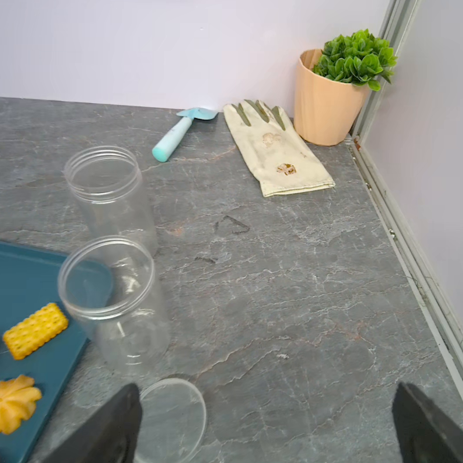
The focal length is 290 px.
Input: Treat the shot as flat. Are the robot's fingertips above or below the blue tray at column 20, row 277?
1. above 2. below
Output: 2. below
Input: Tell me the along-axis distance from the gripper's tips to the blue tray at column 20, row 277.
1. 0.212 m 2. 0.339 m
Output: 1. 0.212 m
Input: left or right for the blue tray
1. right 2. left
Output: 2. left
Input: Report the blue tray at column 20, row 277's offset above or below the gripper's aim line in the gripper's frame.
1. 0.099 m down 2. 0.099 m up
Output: 1. 0.099 m down
